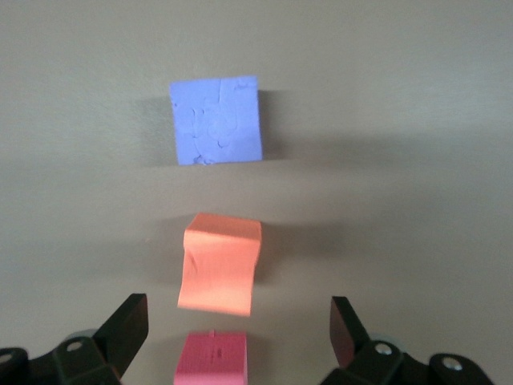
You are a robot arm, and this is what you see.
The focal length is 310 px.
Prompt: How far to the left or right of where the gripper is pointing is the orange block?
Response: Best guess: 2.1 cm to the left.

Prompt: how far is the orange block off the gripper line vertically in the hand cam
Response: Roughly 0.5 cm up.

Prompt: How far in front of the end effector tip, along its axis, is the orange block?
Response: About 7.6 cm, forward only.

Prompt: Aligning with the purple cube at pixel (216, 120). Lateral correction? Vertical correction?
Response: Just 2.0 cm to the left and 11.0 cm up.

Prompt: How far ahead, along the approach direction, is the purple cube at pixel (216, 120) from the gripper fingers?
Response: 6.6 cm forward.

Prompt: Which vertical way does the arm shift, in its camera's picture, to aim straight at the red-pink cube at pixel (211, 361)?
Response: Direction: down.

Prompt: Looking at the gripper, is the red-pink cube at pixel (211, 361) off to its left or its right?
Response: Left, I think.

